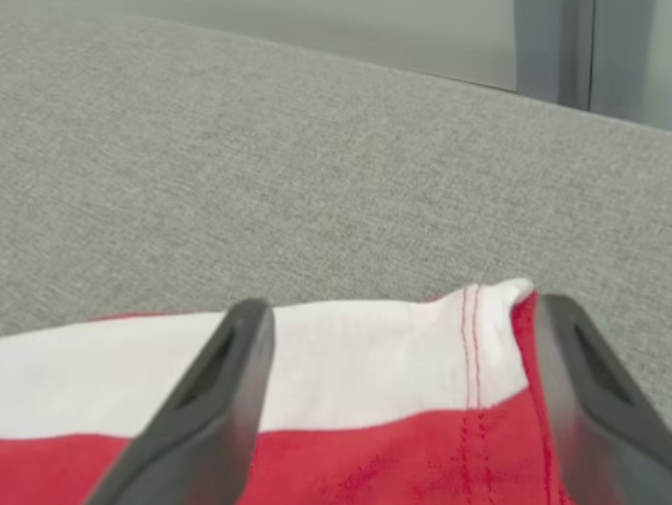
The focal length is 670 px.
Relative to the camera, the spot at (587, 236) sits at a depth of 0.202 meters.
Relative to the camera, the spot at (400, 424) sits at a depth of 0.169 meters.
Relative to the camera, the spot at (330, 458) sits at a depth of 0.168 meters.
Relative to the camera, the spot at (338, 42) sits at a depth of 0.708 meters.
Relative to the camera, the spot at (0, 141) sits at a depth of 0.301 meters.
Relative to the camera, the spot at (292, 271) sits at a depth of 0.217 meters.
